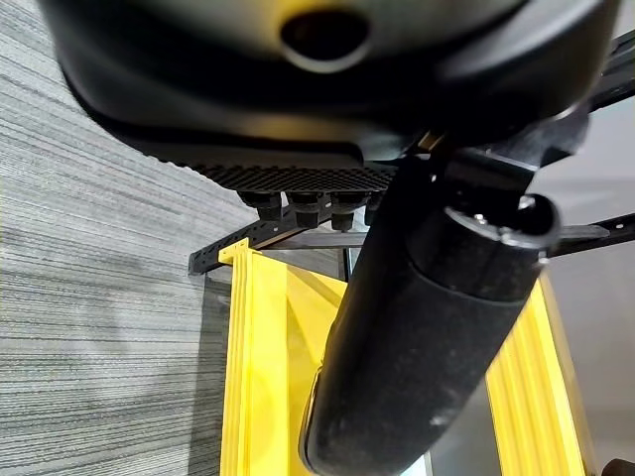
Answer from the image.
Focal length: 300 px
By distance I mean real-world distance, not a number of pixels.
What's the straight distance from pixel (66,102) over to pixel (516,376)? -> 0.793 metres
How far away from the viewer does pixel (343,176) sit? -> 0.082 metres
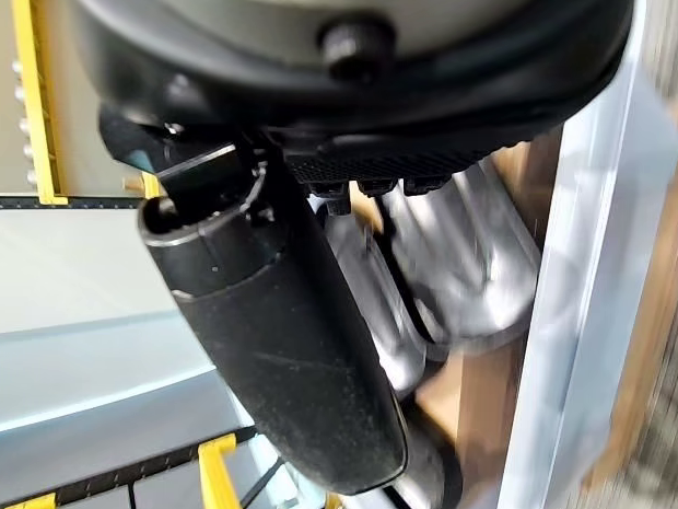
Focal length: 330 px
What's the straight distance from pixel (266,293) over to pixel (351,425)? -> 0.045 metres
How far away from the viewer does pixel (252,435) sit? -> 0.885 metres
